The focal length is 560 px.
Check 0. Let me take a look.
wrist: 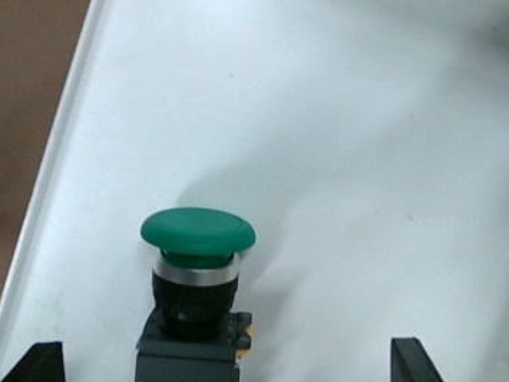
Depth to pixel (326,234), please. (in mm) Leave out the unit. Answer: 216
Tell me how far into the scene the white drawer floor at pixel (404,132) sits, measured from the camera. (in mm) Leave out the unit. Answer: 208
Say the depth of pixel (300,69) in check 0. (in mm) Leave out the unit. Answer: 205
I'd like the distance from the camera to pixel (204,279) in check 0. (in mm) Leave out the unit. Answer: 186
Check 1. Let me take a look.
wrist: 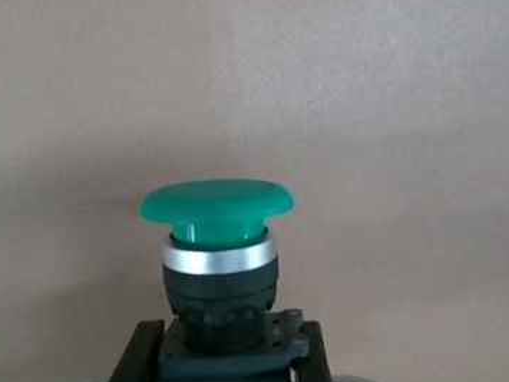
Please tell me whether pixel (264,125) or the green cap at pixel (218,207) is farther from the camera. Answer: pixel (264,125)
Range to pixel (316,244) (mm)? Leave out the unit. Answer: 259
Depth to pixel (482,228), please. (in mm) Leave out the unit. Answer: 259
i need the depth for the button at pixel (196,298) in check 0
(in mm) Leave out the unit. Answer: 187
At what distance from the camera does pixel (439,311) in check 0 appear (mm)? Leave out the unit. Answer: 219
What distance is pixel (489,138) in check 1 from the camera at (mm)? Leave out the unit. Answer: 253
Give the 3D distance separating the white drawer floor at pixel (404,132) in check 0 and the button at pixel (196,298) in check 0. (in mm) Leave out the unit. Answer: 97
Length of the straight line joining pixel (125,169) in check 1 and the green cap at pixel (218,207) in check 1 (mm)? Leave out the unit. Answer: 131
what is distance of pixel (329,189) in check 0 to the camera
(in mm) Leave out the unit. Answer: 213
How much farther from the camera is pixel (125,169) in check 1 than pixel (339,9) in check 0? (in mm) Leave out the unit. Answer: 51
